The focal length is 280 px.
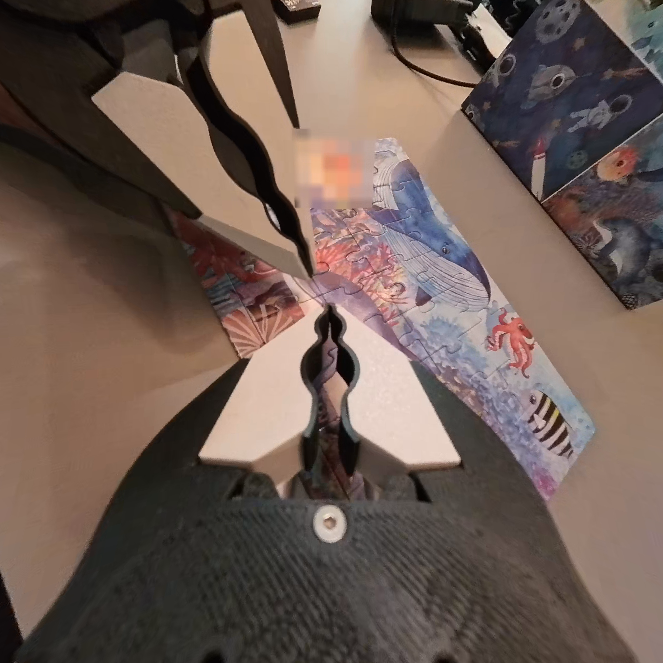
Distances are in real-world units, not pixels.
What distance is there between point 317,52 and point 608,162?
30.1 centimetres

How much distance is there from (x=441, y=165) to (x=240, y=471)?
0.32 meters

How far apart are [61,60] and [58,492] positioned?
5.58 inches

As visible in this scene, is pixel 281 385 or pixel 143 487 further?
pixel 281 385

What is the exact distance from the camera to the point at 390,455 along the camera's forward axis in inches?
2.57

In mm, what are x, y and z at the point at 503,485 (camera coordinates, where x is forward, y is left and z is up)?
(60, -37, -33)

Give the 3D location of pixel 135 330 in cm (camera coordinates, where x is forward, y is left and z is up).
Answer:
(13.3, 9.4, 0.0)

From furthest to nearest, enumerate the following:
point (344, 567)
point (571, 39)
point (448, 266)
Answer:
1. point (571, 39)
2. point (448, 266)
3. point (344, 567)

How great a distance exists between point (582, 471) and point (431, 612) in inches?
9.26

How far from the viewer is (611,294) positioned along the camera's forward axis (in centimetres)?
30.3

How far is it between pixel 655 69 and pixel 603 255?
0.15 m

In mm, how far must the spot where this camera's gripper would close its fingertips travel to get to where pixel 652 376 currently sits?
341

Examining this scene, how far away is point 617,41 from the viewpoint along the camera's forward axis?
0.785ft

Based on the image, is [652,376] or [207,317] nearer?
[207,317]

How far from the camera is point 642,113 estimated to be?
24.6cm

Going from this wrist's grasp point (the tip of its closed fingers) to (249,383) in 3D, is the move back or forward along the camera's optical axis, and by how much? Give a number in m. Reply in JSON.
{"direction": "back", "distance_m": 0.068}

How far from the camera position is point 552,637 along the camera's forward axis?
3.8 cm

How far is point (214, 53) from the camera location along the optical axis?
0.317ft

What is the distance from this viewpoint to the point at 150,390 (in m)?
0.13

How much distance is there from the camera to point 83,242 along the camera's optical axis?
0.14m

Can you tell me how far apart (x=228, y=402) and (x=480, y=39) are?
0.56 metres

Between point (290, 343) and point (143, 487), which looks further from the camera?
point (290, 343)

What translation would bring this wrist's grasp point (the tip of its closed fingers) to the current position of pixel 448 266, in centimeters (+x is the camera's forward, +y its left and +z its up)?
(7.3, -9.5, 3.8)

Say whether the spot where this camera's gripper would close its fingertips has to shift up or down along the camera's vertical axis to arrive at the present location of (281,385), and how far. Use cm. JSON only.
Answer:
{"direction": "down", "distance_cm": 3.1}

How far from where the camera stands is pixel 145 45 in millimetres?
97

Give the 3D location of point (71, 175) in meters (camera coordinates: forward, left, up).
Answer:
(0.148, 0.139, 0.083)

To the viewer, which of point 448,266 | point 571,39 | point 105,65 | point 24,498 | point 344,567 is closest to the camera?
point 344,567
